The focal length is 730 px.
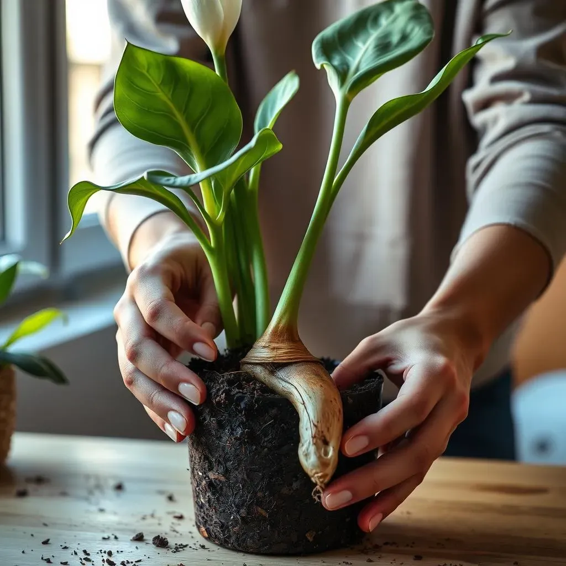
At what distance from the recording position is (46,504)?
0.70 metres

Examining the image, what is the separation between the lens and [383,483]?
0.53 metres

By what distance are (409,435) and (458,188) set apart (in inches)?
21.6

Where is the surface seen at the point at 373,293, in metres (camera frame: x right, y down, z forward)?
(0.12, 0.01, 1.01)

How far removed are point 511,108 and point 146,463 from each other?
0.58m

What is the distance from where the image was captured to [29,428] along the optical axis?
1150mm

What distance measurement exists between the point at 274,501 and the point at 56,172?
1066mm

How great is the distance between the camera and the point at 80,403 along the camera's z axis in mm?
1299

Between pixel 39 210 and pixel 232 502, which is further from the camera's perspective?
pixel 39 210

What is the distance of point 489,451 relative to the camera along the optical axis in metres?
1.08

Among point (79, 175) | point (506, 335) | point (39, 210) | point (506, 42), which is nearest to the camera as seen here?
point (506, 42)

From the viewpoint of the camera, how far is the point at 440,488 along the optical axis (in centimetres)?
76

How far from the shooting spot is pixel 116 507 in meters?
0.69

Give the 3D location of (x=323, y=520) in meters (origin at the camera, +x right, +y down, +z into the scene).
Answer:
(0.03, 0.18, 0.56)

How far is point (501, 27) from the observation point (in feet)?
2.88

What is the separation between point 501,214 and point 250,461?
360mm

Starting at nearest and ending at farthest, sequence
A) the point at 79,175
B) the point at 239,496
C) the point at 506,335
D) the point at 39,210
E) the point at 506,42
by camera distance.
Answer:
the point at 239,496 → the point at 506,42 → the point at 506,335 → the point at 39,210 → the point at 79,175

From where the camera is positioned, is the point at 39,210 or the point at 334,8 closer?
the point at 334,8

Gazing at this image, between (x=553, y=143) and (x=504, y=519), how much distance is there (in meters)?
0.39

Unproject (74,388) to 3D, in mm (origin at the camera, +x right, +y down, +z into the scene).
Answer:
(-366, 185, 1289)

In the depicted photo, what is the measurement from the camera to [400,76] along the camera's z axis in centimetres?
94

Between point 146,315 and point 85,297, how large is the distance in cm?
104

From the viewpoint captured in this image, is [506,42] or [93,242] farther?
[93,242]
